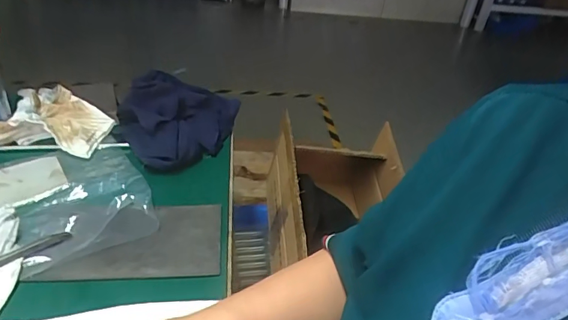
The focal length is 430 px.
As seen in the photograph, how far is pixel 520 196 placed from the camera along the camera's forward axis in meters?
0.213

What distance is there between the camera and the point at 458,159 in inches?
9.82

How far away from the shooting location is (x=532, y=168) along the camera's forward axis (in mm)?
215

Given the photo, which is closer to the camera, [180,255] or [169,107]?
[180,255]

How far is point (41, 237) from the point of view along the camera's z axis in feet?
1.538

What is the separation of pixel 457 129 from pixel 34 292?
403mm

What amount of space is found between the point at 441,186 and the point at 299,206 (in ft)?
1.309

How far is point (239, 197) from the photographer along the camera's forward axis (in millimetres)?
1512

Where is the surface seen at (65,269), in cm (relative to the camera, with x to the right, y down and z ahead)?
(-22.2, 11.2, 44.1)

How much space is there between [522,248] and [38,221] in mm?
487

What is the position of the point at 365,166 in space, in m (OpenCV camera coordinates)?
(0.152, 0.013, 0.803)

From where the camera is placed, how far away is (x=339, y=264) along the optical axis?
1.206ft

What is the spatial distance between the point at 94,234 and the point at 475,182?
40.5cm

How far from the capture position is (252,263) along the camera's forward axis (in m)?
0.807

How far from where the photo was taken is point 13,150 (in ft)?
1.981

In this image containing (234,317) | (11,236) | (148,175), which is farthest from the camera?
(148,175)

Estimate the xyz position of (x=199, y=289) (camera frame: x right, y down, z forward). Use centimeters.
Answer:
(-8.4, 12.7, 42.7)

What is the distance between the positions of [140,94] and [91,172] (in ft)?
0.424

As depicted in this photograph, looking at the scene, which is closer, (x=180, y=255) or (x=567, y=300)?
(x=567, y=300)

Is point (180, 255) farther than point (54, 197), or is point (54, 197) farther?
point (54, 197)

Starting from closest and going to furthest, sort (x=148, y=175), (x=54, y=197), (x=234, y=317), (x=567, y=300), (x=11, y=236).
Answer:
(x=567, y=300) < (x=234, y=317) < (x=11, y=236) < (x=54, y=197) < (x=148, y=175)

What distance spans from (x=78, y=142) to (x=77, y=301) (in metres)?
0.271

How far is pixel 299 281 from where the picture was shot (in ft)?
1.210
